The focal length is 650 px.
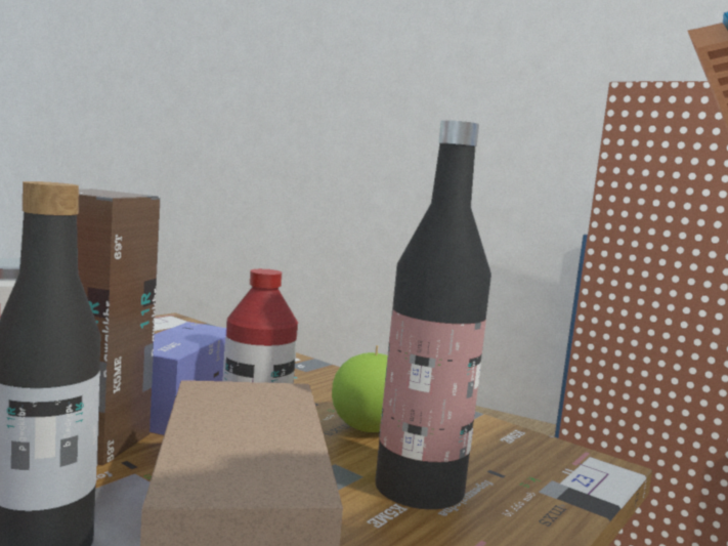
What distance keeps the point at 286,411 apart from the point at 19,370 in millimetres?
192

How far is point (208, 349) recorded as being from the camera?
0.65m

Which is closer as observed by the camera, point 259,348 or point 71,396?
point 71,396

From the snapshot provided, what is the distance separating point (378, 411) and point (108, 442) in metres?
0.24

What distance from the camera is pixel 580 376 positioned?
1762 millimetres

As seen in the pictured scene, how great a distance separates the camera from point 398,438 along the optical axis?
20.26 inches

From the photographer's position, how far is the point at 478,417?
72.3 cm

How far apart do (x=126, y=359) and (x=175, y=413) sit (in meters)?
0.10

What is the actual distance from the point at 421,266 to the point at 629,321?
53.05 inches

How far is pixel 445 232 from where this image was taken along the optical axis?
49.4 cm

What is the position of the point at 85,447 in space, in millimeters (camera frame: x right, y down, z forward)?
(-171, 107, 405)

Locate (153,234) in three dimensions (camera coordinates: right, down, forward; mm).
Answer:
(-182, -34, 565)

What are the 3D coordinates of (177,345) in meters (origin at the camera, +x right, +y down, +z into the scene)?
(-0.179, 0.070, 0.632)

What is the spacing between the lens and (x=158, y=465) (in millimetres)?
397

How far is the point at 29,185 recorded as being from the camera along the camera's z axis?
37.6cm

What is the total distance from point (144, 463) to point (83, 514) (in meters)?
0.14

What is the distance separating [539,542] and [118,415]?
0.35m

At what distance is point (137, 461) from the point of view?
0.55 m

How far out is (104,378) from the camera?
1.727ft
